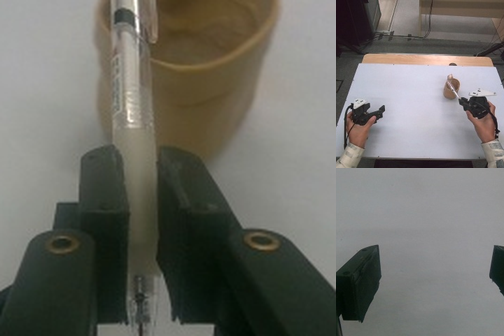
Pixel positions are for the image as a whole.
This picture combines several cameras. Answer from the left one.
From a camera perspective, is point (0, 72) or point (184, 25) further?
point (0, 72)

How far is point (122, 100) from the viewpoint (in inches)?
3.89

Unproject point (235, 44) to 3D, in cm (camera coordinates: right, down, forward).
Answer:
(3.2, -6.1, 21.0)

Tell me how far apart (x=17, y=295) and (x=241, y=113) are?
6.47 inches

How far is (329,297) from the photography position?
0.064m

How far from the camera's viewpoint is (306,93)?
10.12 inches

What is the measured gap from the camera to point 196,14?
0.210 meters

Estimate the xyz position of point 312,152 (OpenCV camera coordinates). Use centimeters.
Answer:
(7.7, -0.8, 23.4)

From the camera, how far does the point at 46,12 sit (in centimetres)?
27.2

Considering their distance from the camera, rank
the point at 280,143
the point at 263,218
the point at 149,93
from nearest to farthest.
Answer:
the point at 149,93, the point at 263,218, the point at 280,143

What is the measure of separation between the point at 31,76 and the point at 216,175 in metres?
0.126

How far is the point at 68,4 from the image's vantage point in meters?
0.278

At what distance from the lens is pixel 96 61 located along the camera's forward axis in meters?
0.253

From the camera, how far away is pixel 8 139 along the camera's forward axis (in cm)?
21.5

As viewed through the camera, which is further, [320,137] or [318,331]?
[320,137]

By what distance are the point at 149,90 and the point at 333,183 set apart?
0.153 meters

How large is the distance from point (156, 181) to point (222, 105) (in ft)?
0.292
